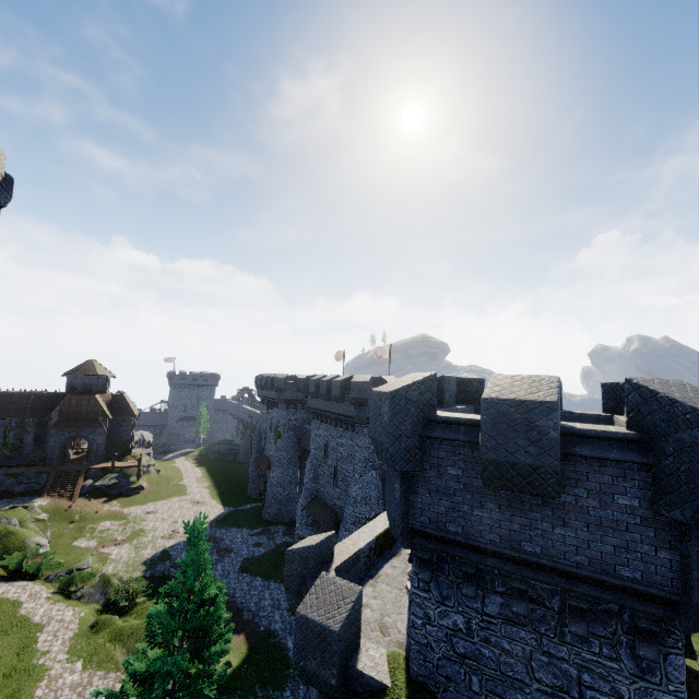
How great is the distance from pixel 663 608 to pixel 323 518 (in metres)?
26.1

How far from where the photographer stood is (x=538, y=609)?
23.2 feet

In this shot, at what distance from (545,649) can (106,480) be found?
51618mm

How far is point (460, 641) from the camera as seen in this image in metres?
7.77

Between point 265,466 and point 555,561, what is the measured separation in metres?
41.9

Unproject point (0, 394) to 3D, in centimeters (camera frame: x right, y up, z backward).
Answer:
(-4627, -601, -4634)

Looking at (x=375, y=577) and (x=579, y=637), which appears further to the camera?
(x=375, y=577)

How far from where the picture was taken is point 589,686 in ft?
21.5

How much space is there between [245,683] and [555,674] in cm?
1945

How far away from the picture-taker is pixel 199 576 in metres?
13.3

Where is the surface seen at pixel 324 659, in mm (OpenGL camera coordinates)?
(-606, -7634, -8617)

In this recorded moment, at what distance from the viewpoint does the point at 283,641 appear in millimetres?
22719

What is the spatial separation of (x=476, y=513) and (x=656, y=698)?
3.91 m

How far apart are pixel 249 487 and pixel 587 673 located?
48834 mm

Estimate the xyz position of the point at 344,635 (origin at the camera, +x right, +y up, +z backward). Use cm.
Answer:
(-12, -716, -877)

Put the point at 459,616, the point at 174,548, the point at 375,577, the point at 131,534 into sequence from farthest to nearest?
the point at 131,534, the point at 174,548, the point at 375,577, the point at 459,616

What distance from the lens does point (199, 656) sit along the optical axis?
12.9 metres

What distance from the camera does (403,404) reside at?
26.5 ft

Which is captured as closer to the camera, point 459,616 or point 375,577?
point 459,616

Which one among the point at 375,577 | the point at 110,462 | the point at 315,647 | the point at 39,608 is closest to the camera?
the point at 315,647

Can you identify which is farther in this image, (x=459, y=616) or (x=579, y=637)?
(x=459, y=616)

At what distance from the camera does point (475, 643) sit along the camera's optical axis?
7602mm

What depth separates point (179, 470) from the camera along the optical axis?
59.8 meters
